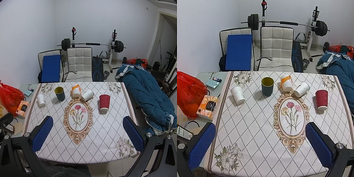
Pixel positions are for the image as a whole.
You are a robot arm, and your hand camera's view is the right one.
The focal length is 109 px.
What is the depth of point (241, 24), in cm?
187.8
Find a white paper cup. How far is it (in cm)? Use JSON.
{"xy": [238, 94], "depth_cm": 61.0}
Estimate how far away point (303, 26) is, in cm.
190.0
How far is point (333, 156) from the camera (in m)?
0.06
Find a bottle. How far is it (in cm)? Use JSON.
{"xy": [178, 130], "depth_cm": 38.4}
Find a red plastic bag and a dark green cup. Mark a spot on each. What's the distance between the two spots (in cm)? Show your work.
Red plastic bag: at (185, 91), depth ≈ 52.2 cm
Dark green cup: at (267, 86), depth ≈ 58.5 cm
Offset across the image ≈ 46.5 cm
Depth offset = 58.5 - 52.2 = 6.3 cm
Total distance = √(offset across the image² + depth offset²) = √(46.5² + 6.3²) = 46.9 cm
